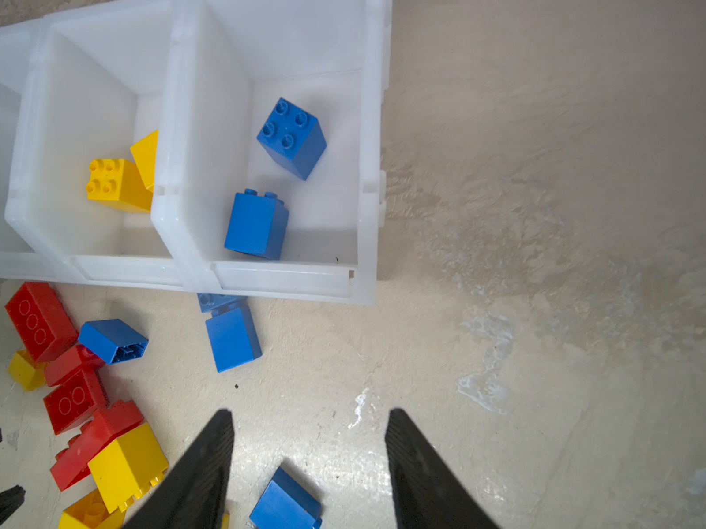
To tow the yellow lego at <128, 467> toward the nearer side edge of the picture, do you pull it left? Yes
Is the yellow lego at <128, 467> closest to the left or right edge of the photo? Left
